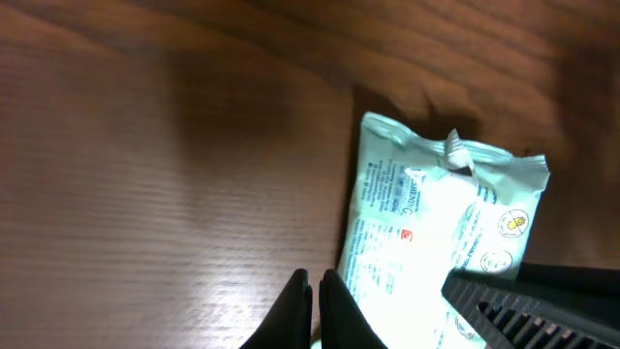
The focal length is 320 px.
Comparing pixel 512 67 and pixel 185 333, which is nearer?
pixel 185 333

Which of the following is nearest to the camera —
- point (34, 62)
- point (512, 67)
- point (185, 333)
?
point (34, 62)

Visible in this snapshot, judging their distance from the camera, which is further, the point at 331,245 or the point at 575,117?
the point at 575,117

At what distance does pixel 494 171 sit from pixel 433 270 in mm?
52

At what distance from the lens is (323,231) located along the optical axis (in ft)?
0.518

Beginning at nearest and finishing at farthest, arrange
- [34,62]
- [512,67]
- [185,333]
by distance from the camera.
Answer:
[34,62] < [185,333] < [512,67]

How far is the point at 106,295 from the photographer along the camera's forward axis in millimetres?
137

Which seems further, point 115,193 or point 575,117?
point 575,117

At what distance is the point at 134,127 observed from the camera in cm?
12.9

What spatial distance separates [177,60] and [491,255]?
158 millimetres

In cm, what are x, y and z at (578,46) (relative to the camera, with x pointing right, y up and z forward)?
(15.3, 7.4, 17.9)

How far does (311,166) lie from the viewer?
15.1 centimetres

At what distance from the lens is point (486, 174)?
0.136 metres

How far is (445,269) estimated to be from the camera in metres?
0.144

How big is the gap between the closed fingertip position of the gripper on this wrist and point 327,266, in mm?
68

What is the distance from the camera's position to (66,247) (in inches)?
5.11

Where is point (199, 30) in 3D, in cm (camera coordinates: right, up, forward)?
(-4.7, 5.9, 12.9)

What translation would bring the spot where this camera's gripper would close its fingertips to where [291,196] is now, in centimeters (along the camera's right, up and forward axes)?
(-0.9, 2.4, 5.5)

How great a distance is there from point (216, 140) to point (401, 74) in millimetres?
94

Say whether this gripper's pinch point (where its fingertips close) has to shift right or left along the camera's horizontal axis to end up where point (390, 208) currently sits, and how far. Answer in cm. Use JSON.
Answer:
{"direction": "right", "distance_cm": 3.6}

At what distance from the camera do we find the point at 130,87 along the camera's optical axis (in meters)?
0.126

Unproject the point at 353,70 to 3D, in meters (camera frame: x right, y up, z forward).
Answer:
(0.019, 0.049, 0.148)

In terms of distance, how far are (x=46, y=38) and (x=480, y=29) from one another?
0.193 m

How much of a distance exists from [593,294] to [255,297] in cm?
14.6

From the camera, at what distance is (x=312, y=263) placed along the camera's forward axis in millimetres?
160

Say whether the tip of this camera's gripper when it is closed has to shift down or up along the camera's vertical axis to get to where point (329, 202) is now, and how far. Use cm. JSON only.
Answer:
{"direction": "up", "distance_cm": 2.0}

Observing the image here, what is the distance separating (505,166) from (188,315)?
161 millimetres
